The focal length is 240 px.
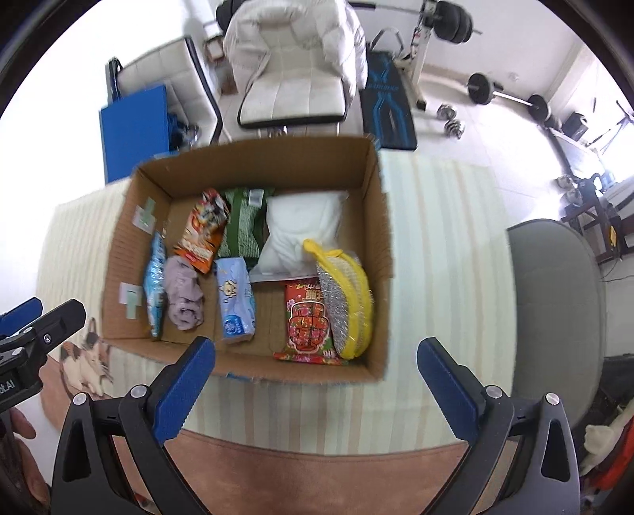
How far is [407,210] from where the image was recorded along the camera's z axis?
0.312 m

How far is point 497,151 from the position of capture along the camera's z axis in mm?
1185

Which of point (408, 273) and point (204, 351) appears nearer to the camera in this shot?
point (204, 351)

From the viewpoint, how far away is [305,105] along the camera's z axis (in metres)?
0.778

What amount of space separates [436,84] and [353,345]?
6.997ft

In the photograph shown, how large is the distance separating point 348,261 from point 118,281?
0.309 metres

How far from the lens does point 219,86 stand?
1359 mm

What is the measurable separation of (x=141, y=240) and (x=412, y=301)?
38.9 cm

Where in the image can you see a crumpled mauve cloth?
(182, 295)

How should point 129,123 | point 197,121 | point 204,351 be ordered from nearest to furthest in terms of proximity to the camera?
point 204,351 → point 129,123 → point 197,121

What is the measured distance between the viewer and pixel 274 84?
82.8cm

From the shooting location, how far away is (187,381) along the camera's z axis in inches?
3.13

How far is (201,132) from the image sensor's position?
80.5cm

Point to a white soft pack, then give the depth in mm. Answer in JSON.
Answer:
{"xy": [302, 229], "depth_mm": 298}

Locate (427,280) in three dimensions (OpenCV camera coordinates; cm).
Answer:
(14.1, 1.6, 28.9)

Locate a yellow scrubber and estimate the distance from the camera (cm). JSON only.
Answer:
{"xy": [349, 300], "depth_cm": 25.7}

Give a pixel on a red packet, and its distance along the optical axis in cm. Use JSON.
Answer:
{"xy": [307, 317], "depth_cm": 29.5}

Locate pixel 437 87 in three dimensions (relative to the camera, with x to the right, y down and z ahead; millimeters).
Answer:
(954, -1426, 1363)

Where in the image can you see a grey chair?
[555,293]

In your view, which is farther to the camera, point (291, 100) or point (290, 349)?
point (291, 100)

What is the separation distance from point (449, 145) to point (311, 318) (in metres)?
1.444

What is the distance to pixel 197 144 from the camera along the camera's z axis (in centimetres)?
80.1

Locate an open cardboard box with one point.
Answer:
[380,221]
